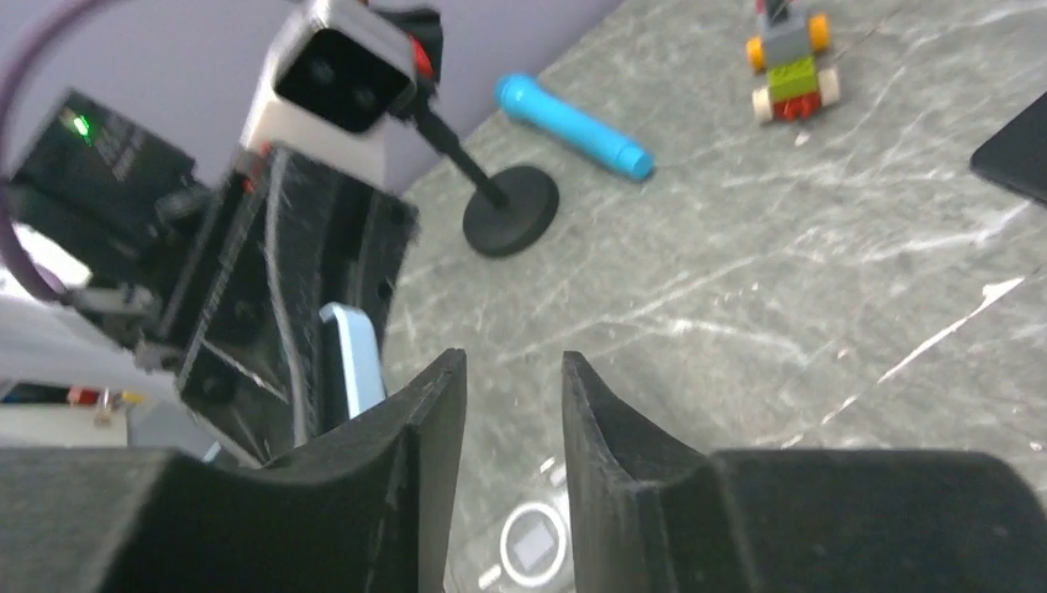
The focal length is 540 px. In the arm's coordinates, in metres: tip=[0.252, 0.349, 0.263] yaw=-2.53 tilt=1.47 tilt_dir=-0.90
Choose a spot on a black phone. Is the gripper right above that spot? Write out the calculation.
Black phone: at (1009, 159)
Where the gripper would land: (727, 516)
Error right in the picture ≈ 0.217 m
Error up in the picture ≈ 0.192 m
Picture right, in the arm's axes = (cos(yaw), sin(yaw)) = (cos(-2.53), sin(-2.53)) = (-0.819, -0.574)
Picture up, in the arm's axes = (-sin(yaw), cos(yaw)) = (0.574, -0.819)
Move = error right · picture right + error up · picture up = 0.217 · (-0.819, -0.574) + 0.192 · (0.574, -0.819) = (-0.068, -0.282) m
New position = tip + move = (0.252, 0.349) + (-0.068, -0.282) = (0.184, 0.067) m
Distance to move = √((-0.068)² + (-0.282)²) = 0.290 m
Lined up (within 0.02 m)? 0.290 ≥ 0.02, so no
